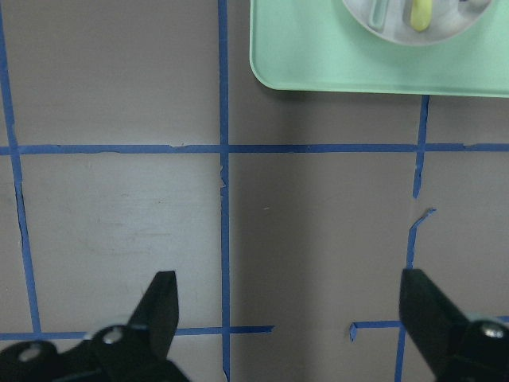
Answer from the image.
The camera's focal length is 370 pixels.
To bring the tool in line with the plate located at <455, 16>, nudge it right.
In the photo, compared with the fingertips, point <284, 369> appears lower.
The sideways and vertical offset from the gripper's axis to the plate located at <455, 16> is 19.4 centimeters to the right and 17.3 centimeters up.
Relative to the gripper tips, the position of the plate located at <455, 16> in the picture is higher.
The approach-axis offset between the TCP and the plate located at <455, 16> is 29.2 centimeters.
